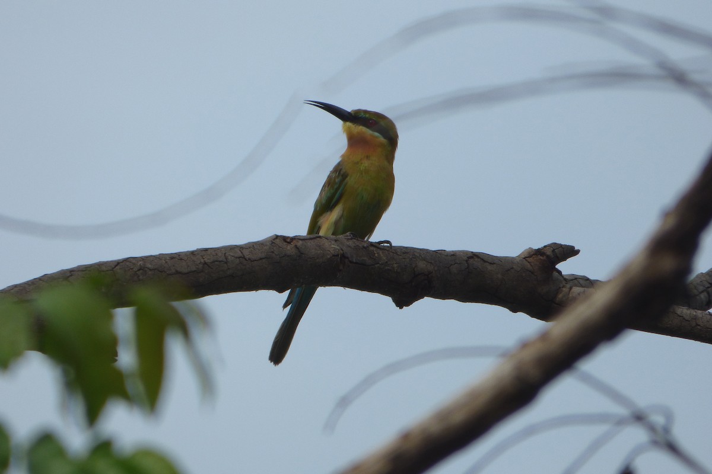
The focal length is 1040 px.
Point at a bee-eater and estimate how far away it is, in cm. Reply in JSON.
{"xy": [346, 198], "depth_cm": 81.6}
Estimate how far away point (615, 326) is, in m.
0.388
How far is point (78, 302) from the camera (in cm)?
39.7
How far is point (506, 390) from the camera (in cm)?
38.8
